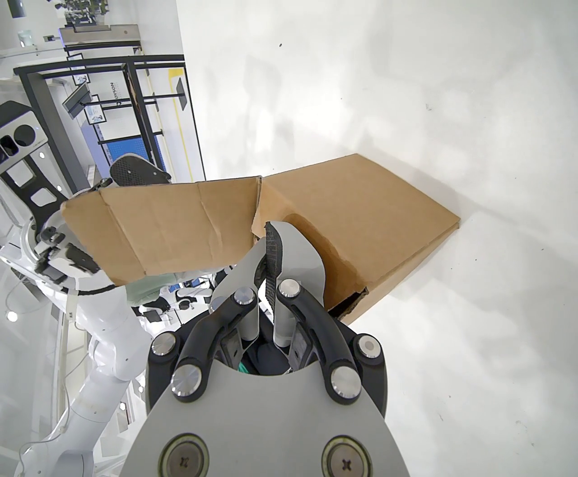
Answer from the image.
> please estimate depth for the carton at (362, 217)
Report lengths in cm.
9.9 centimeters.
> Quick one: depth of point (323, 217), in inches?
Somewhere near 3.9 inches.
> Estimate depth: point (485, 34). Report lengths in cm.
Its depth is about 7.5 centimeters.
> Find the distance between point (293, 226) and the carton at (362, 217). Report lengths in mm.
~33 millimeters
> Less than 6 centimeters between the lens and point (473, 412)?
no
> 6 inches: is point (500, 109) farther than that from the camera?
no
